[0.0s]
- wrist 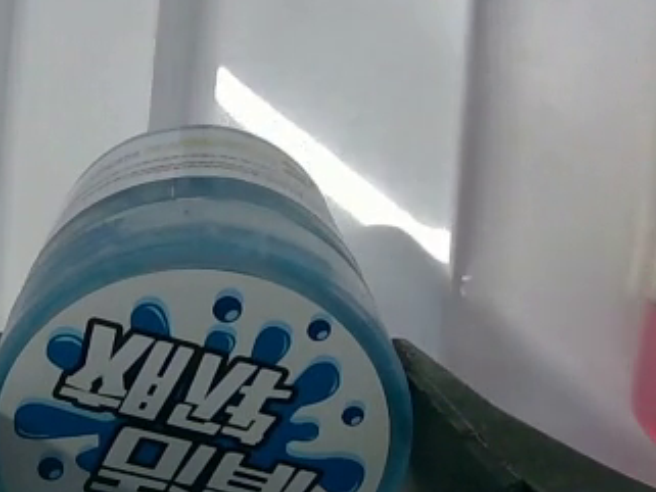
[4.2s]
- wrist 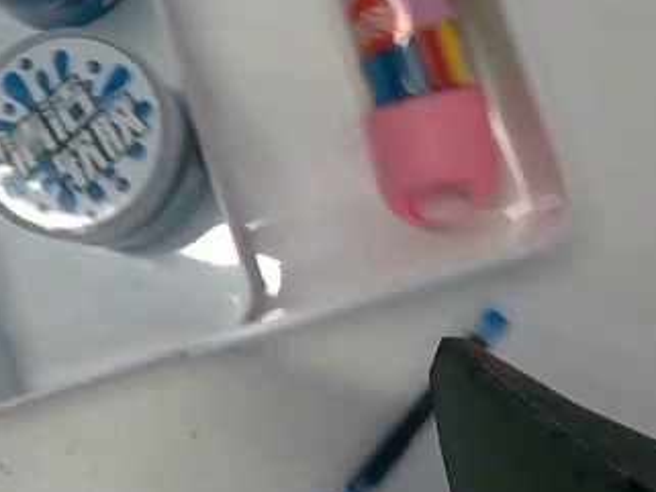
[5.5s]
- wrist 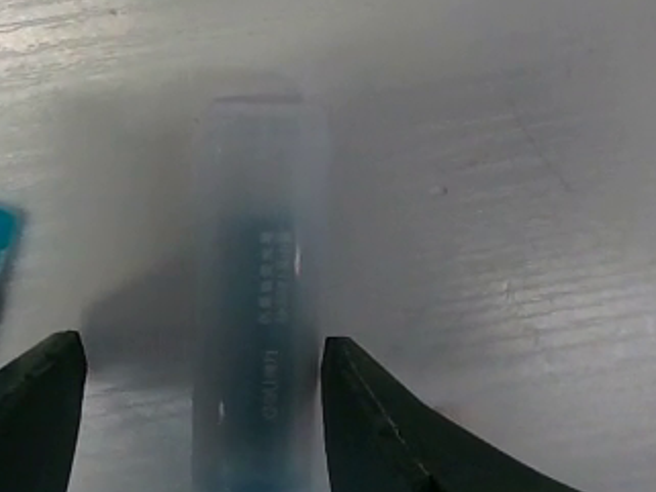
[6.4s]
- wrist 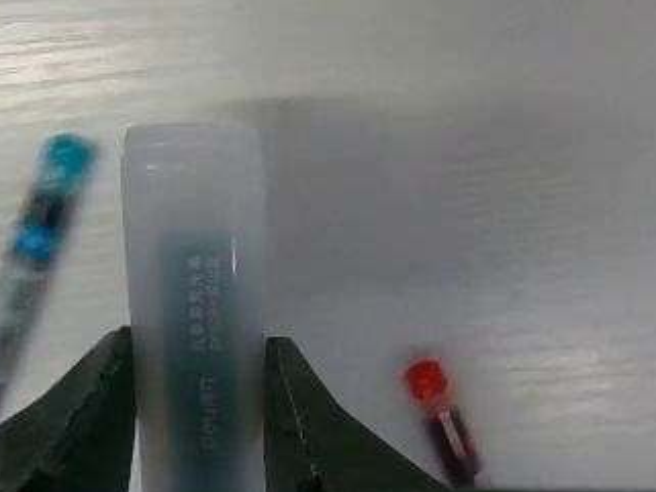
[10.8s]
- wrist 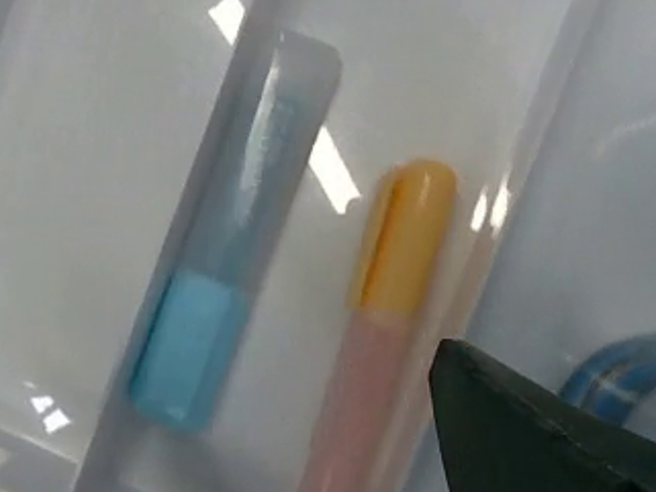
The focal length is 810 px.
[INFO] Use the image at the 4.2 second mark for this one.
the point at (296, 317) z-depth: 297 millimetres.
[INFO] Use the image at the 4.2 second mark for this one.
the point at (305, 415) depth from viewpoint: 302 millimetres.
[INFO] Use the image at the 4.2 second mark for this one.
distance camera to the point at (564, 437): 98 millimetres.
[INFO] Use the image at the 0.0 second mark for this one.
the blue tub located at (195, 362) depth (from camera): 108 millimetres.
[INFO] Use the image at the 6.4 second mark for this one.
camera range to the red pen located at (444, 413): 193 millimetres.
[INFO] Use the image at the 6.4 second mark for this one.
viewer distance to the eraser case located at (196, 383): 145 millimetres.
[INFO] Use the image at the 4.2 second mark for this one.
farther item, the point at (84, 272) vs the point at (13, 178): The point at (84, 272).
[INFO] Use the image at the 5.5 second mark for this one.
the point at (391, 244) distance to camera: 152 millimetres.
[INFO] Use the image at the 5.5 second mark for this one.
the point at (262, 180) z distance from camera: 145 millimetres.
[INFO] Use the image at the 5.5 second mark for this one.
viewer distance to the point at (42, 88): 135 millimetres.
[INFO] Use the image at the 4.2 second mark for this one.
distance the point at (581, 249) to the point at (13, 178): 202 millimetres.
